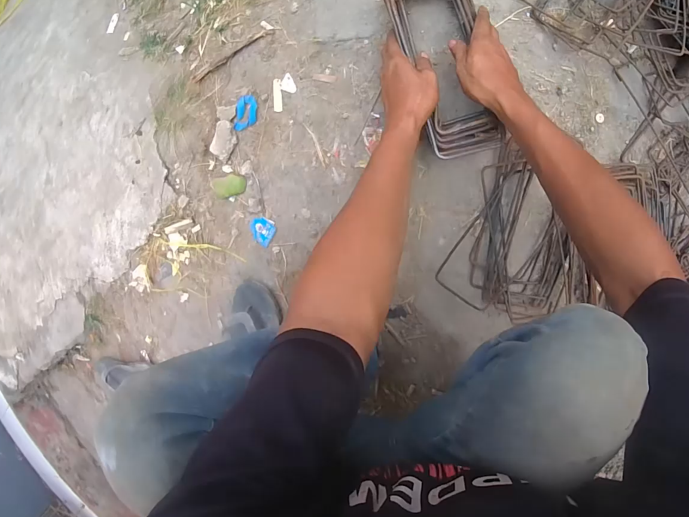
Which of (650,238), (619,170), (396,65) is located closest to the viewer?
(650,238)

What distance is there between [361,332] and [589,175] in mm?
251

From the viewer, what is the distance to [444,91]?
0.496m

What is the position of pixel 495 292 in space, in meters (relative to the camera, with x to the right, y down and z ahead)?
(0.233, 0.054, 0.539)

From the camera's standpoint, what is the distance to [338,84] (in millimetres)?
536

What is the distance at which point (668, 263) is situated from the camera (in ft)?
0.713

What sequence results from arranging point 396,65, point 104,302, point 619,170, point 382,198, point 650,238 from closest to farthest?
point 650,238 < point 382,198 < point 396,65 < point 619,170 < point 104,302

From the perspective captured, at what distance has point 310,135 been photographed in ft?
1.879

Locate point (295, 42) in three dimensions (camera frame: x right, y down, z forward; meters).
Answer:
(-0.096, -0.349, 0.528)

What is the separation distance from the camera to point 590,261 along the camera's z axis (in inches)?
11.33

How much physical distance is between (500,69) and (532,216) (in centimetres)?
25.3

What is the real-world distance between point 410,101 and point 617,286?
29.8 cm

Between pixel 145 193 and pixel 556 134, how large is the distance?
0.697 m

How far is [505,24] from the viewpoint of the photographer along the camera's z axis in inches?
17.34

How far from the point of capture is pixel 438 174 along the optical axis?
1.762 feet

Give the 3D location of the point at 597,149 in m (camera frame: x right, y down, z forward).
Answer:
(0.388, -0.173, 0.458)

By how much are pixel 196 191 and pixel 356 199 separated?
16.29 inches

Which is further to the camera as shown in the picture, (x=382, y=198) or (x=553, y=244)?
(x=553, y=244)

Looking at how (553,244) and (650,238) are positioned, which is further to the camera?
(553,244)

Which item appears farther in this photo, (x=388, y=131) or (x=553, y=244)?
(x=553, y=244)

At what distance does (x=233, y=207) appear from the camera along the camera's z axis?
646mm

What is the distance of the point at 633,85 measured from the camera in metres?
0.402

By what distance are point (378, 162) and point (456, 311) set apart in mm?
325
